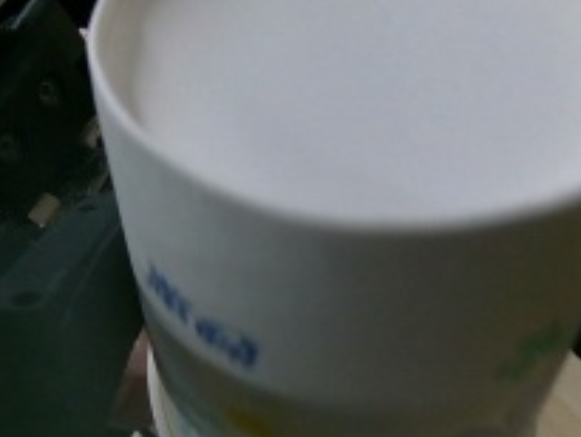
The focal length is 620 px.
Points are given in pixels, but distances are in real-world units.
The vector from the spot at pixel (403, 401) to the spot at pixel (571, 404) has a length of nineteen centimetres.
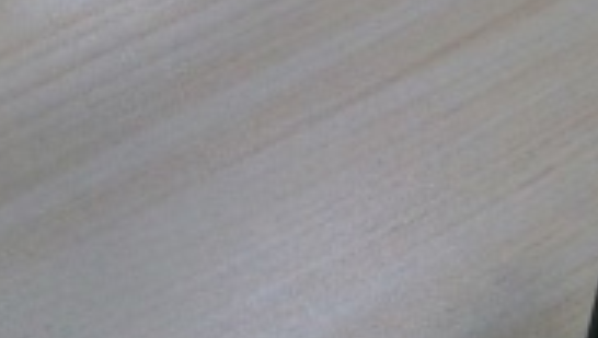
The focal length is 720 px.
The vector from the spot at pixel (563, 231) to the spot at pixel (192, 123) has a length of six centimetres.
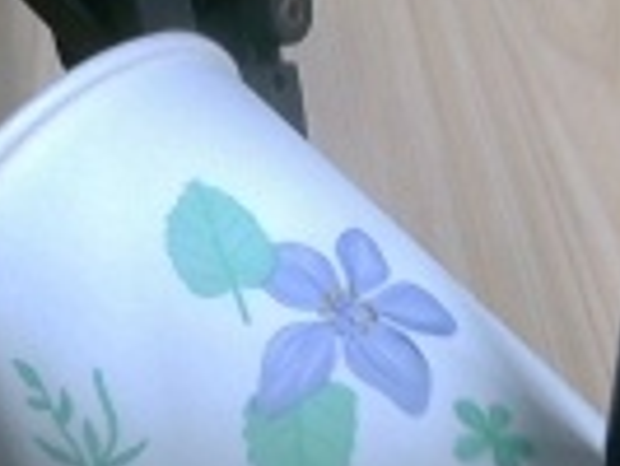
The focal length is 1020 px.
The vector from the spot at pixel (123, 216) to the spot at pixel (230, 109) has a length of two centimetres.
